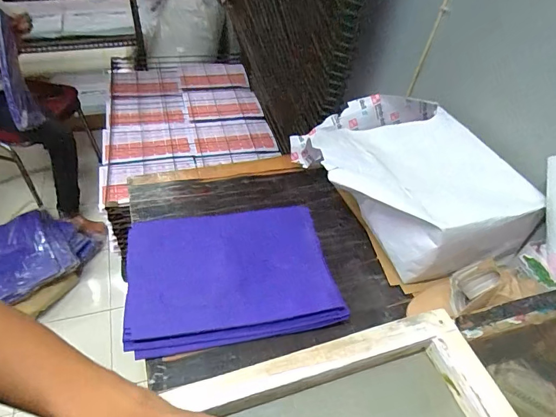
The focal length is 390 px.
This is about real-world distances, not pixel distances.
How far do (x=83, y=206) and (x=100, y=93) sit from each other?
1014mm

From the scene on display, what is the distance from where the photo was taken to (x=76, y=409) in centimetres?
27.2

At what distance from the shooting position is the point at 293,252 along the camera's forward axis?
74.9cm

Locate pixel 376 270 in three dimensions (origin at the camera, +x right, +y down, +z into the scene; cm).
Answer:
(18.7, 11.8, 76.6)

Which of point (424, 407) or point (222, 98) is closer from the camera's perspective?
point (424, 407)

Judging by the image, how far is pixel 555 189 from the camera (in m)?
0.65

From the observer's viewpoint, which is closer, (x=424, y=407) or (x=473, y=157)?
(x=424, y=407)

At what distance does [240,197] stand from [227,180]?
57 millimetres

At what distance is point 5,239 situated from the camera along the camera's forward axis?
4.684 feet

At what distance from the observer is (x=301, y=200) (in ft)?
2.90

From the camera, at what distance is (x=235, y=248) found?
2.421 ft

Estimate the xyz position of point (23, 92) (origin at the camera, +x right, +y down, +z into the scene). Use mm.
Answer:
(-876, -401, 1305)

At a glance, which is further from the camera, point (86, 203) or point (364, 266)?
point (86, 203)

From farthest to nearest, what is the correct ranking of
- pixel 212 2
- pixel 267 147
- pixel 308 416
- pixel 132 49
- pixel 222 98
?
pixel 212 2 → pixel 132 49 → pixel 222 98 → pixel 267 147 → pixel 308 416

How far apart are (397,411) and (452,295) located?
31.9 cm

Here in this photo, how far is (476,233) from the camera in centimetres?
65.9

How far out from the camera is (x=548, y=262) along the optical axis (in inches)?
26.18

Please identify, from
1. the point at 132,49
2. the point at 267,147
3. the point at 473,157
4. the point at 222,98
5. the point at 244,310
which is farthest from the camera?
the point at 132,49

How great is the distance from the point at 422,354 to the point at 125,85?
1.71m

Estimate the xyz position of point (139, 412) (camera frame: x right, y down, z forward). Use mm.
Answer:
(-96, 142, 268)

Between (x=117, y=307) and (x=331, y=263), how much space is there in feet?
3.53

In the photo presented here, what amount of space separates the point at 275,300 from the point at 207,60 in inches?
65.21

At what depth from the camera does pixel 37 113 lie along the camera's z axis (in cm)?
138.1
